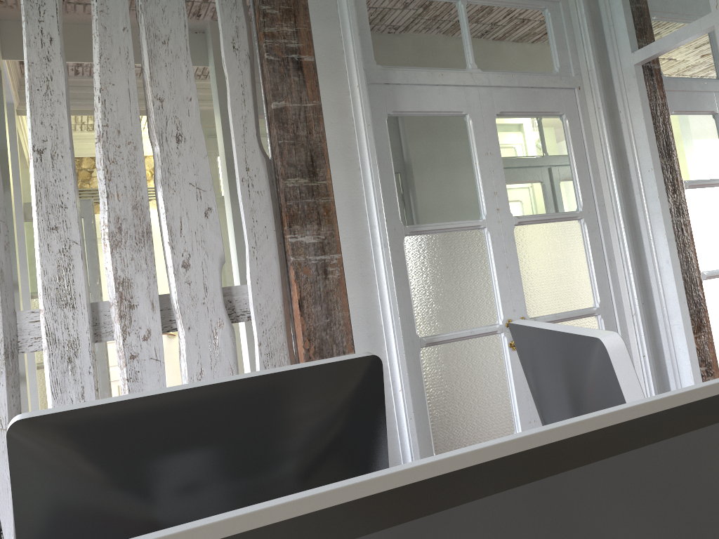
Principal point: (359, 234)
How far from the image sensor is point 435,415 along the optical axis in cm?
224

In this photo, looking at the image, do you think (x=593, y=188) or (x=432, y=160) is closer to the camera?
(x=432, y=160)

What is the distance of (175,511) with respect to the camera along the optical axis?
77 centimetres

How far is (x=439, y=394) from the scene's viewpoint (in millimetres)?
2259

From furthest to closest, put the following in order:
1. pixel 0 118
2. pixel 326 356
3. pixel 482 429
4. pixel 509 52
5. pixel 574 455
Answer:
pixel 0 118, pixel 509 52, pixel 482 429, pixel 326 356, pixel 574 455

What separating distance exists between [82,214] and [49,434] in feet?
11.8

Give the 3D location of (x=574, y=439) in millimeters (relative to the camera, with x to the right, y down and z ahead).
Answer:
(110, 105, 318)

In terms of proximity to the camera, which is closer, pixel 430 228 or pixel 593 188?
pixel 430 228

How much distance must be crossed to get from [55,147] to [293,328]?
0.92 m

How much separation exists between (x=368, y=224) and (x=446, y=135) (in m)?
0.55

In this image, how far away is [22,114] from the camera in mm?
4055

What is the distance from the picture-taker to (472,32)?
2579mm

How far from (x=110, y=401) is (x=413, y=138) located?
179cm

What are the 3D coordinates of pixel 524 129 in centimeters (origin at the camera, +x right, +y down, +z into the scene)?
(69, -44, 261)

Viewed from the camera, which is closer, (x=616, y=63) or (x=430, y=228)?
(x=430, y=228)

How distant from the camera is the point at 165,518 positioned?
2.49 ft

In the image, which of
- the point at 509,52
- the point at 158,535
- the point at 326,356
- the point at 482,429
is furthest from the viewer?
the point at 509,52

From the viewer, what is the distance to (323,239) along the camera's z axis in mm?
2098

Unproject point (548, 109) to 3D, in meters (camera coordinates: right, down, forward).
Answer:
(0.81, -0.54, 2.66)

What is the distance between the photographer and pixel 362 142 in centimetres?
221

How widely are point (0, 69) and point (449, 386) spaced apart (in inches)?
104

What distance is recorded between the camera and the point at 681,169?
2.98 m

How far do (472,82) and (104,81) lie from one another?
4.54 feet
